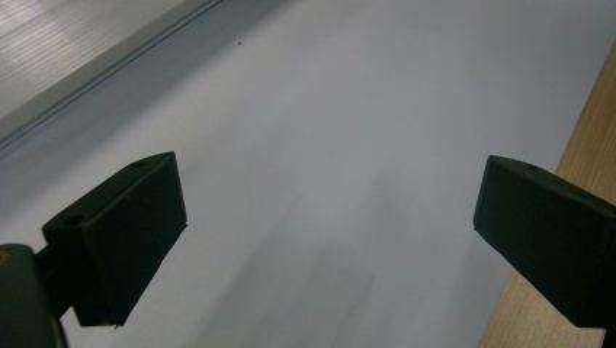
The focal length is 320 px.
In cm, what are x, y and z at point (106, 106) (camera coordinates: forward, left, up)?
(18.2, 11.7, 4.0)

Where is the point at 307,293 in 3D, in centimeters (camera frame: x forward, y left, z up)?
(12.7, 0.0, -4.8)

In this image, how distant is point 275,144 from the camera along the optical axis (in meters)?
0.166

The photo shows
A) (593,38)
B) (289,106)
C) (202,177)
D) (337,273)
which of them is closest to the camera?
(337,273)

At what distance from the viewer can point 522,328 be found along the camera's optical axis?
5.10 inches

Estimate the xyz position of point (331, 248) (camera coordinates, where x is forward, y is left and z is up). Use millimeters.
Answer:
(137, -10, -32)

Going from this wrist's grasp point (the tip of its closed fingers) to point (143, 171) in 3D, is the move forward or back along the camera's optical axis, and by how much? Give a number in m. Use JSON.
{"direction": "back", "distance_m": 0.031}

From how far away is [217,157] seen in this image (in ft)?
0.535

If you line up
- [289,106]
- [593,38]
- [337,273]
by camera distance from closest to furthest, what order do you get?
[337,273] < [289,106] < [593,38]

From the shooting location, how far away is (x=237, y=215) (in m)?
0.146

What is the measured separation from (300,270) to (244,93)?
0.109 meters

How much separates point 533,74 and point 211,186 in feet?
0.651

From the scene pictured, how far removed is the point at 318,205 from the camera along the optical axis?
0.484 feet

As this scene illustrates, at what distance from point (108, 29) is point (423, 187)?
0.209 meters

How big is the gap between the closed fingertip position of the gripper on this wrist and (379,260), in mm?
46

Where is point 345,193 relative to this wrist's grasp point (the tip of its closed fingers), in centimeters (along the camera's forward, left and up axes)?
(3.9, -0.8, -0.7)

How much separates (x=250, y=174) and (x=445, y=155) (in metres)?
0.099

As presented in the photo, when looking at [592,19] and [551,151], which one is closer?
[551,151]

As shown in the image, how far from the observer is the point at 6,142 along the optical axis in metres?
0.167

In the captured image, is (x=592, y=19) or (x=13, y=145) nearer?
(x=13, y=145)

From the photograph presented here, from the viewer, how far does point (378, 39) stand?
0.683 ft

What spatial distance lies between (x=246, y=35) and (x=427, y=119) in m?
0.132

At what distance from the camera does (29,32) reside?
0.196 metres

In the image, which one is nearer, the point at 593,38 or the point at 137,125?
the point at 137,125

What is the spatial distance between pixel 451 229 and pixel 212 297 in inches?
4.17

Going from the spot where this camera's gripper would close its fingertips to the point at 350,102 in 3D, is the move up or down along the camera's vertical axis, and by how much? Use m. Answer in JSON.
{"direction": "up", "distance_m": 0.043}

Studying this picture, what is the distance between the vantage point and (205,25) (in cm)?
21.9
